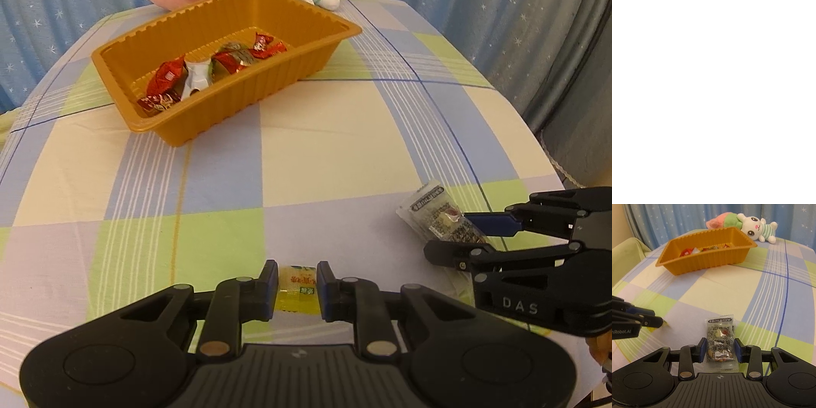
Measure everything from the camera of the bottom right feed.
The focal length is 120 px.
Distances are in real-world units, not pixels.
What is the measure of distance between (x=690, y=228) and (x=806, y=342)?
1.03 metres

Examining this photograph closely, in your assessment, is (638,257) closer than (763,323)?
No

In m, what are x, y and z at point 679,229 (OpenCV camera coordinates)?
(-0.311, -0.680, 0.857)

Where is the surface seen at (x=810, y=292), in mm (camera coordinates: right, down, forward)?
(240, -37, 221)

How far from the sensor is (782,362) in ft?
0.20

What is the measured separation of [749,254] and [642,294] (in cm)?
36.5

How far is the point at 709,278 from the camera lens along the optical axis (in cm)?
29.8

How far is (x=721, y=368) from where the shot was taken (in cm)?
11.9

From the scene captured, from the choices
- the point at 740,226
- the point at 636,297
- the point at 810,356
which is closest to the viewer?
the point at 810,356

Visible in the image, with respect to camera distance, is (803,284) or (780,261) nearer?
(803,284)

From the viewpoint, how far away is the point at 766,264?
313 millimetres

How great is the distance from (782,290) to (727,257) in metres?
0.17

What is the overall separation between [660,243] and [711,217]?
0.72m

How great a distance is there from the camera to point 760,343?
0.17 metres

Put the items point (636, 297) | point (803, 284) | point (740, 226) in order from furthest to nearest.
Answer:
point (740, 226) > point (636, 297) > point (803, 284)

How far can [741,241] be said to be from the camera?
1.097 ft

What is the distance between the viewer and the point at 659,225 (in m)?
0.91

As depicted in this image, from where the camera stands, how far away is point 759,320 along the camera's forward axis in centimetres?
19.9

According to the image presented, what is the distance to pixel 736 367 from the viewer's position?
0.12 metres

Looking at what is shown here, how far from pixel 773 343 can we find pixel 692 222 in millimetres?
971

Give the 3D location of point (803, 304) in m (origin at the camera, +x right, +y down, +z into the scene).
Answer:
(0.198, -0.007, 0.205)

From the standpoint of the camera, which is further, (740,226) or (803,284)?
(740,226)

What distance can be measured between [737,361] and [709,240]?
1.424 feet
